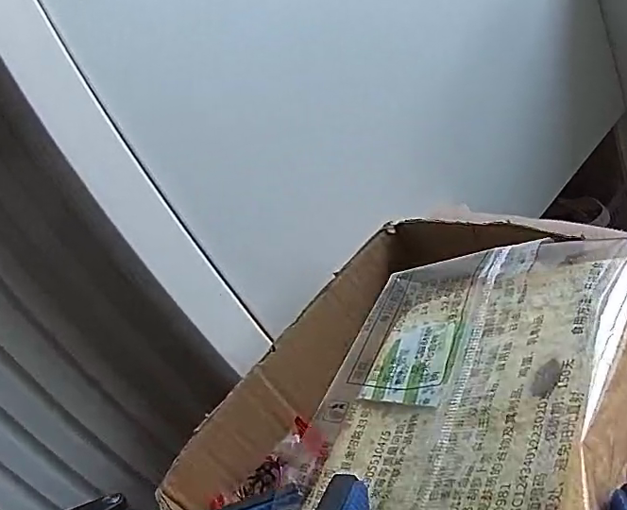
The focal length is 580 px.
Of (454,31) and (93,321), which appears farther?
(454,31)

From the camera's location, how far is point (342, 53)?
1.531 ft

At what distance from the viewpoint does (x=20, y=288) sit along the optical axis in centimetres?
45.9

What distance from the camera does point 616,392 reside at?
10.3 centimetres

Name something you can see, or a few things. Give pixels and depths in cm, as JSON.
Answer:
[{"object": "box", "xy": [290, 390], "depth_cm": 38.6}, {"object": "bread bag", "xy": [498, 466], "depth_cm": 10.5}, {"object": "white cabinet", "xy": [290, 50], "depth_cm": 43.7}]

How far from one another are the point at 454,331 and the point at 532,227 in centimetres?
21.8

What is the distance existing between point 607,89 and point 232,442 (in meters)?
0.682

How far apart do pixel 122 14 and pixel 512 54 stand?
0.419 meters

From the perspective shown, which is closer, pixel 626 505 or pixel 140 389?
pixel 626 505

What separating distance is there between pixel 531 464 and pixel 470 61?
52.6 centimetres

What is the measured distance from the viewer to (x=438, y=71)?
0.532 meters

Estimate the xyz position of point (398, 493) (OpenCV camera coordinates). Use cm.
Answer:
(1.7, 5.2, 12.0)

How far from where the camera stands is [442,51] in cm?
53.0

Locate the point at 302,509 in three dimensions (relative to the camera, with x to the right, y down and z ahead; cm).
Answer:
(-0.5, 6.4, 13.9)

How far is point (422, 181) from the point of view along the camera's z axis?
54.0 cm

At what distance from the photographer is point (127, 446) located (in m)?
0.532

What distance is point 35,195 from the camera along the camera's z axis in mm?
455
